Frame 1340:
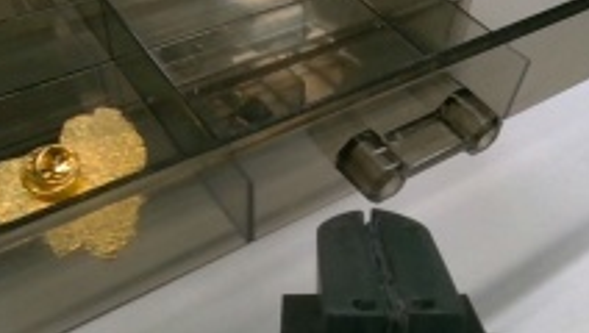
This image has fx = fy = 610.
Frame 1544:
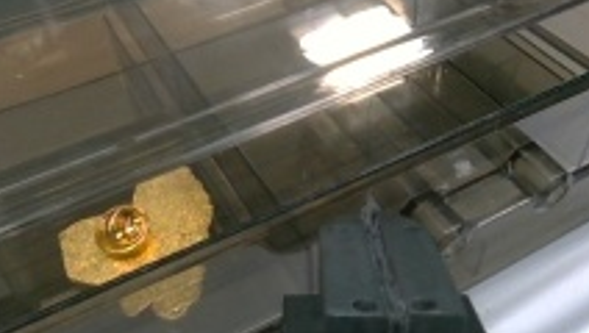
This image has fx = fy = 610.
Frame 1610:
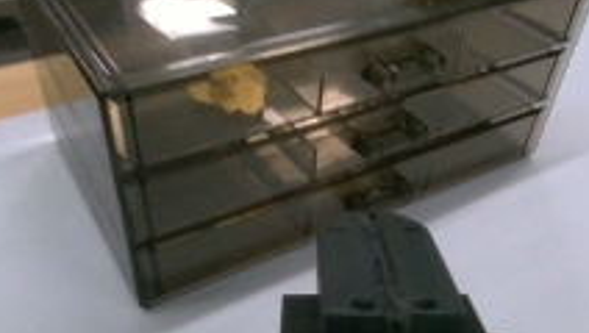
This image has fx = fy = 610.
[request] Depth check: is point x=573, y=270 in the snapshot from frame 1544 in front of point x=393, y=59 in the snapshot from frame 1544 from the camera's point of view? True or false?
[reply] False
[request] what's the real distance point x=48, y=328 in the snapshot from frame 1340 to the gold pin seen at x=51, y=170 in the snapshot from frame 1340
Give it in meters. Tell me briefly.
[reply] I'd say 0.033 m.
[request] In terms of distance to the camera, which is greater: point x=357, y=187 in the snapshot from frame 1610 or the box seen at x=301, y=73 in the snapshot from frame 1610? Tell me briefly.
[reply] My answer is point x=357, y=187 in the snapshot from frame 1610.
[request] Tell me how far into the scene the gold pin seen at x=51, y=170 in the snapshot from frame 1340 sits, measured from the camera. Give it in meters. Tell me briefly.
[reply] Around 0.119 m.
